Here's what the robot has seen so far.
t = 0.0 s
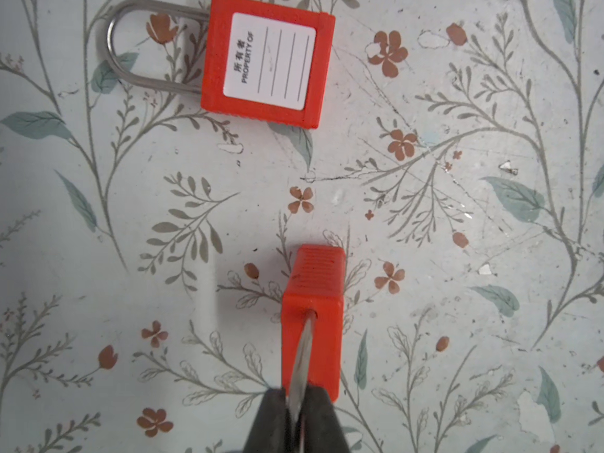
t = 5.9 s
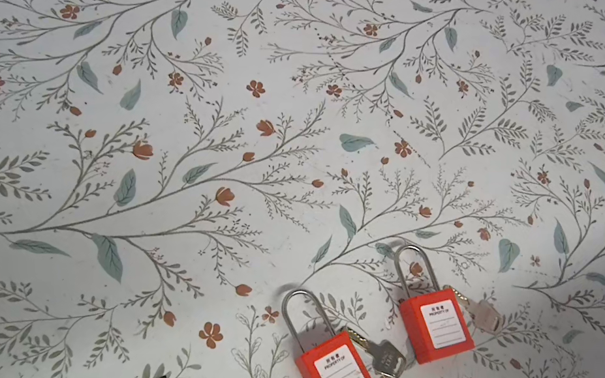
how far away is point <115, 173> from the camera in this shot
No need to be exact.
~335 mm

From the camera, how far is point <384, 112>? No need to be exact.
~436 mm

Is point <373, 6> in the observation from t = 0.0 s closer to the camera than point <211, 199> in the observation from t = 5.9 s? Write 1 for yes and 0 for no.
1

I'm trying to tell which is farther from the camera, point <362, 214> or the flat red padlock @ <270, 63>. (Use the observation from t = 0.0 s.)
point <362, 214>

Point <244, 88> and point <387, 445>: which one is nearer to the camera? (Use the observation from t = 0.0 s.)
point <244, 88>

